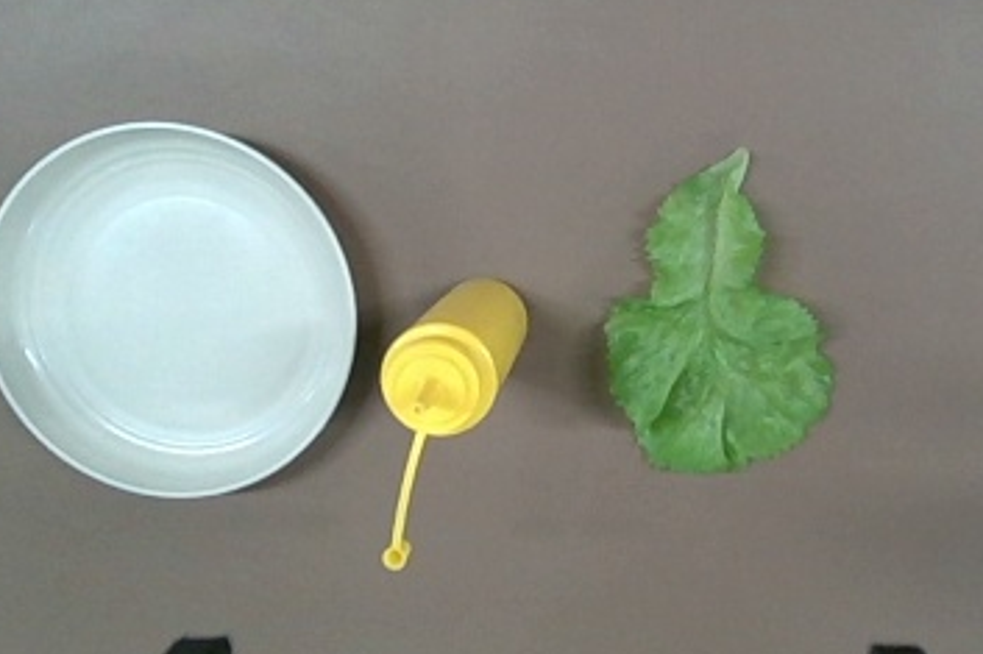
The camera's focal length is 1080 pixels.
(1) Which direction, as seen by the camera, would carry the yellow squeeze bottle near (444,371) toward the green lettuce leaf rather than away from it: right or left? Format: JSON
Solution: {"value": "right"}
(2) Which direction, right or left as seen by the camera, moves the yellow squeeze bottle near (444,371) horizontally farther from the green lettuce leaf? Format: JSON
Solution: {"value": "left"}
(3) If the white plate near (165,288) is the target, which direction of camera turn would worsen the aim, left or right? Format: JSON
Solution: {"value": "right"}
